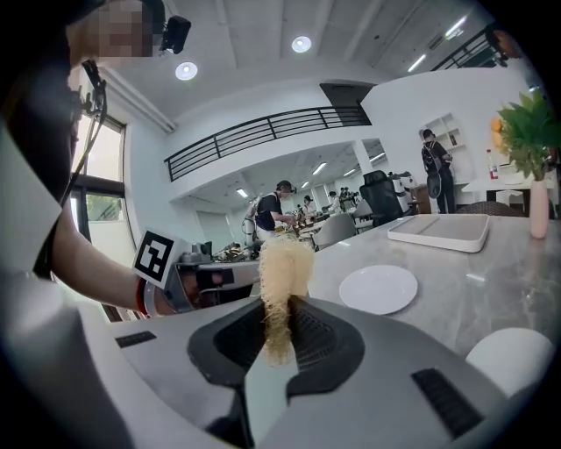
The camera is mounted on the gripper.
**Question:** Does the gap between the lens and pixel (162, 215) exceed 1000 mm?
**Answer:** yes

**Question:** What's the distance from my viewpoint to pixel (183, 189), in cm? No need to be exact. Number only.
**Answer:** 282

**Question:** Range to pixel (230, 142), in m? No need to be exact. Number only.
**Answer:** 2.86

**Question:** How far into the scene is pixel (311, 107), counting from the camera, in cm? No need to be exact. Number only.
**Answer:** 289

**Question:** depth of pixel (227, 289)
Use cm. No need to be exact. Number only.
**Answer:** 14

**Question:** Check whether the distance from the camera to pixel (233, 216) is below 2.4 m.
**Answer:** no

